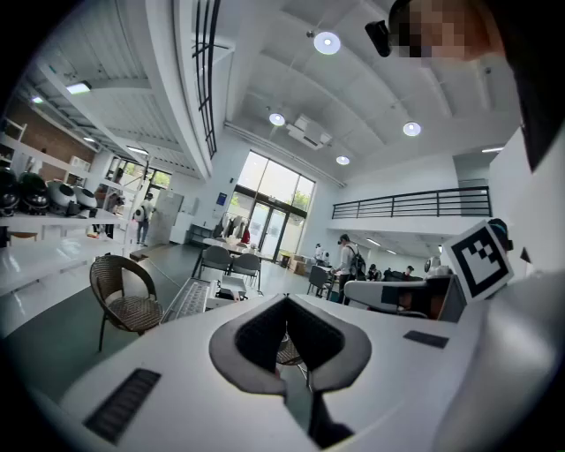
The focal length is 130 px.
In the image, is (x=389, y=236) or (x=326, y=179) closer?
(x=389, y=236)

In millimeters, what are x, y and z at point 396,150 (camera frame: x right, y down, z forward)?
(4182, -2877, 3736)

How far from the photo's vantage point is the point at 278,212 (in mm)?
5698

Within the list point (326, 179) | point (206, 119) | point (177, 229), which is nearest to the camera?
point (206, 119)

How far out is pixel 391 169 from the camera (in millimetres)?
4003

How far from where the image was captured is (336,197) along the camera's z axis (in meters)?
6.356

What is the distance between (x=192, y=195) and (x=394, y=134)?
762.2 centimetres

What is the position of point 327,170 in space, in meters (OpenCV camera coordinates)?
(1.956, -2.642, 5.858)

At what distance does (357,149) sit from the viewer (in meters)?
4.788

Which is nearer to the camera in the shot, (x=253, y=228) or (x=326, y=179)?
(x=253, y=228)

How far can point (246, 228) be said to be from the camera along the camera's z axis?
4.945 metres

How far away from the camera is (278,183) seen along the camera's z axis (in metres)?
5.659

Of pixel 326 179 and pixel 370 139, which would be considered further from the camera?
pixel 326 179

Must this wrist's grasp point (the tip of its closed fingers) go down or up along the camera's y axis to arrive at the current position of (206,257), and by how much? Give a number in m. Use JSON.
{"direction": "down", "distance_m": 0.405}

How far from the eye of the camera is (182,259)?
2656 mm

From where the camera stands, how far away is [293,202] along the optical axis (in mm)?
5896

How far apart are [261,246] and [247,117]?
18.119 ft

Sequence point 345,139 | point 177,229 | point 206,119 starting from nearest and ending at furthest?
point 206,119
point 177,229
point 345,139

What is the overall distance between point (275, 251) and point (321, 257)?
1923 millimetres

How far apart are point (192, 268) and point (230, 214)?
8.933ft

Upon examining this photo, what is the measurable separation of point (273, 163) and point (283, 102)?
2.505 meters

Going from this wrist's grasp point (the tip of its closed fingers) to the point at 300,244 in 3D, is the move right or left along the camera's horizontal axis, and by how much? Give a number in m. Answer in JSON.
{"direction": "right", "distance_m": 0.652}

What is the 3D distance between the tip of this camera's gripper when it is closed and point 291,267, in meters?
5.371

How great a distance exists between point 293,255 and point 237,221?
259.3cm

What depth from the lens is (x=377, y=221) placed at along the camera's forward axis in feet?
13.508

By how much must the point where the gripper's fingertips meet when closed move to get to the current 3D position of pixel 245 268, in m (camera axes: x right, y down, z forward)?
(-0.652, 0.632, 1.964)

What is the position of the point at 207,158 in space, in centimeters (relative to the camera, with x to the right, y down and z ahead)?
(-225.8, -199.8, 332.2)
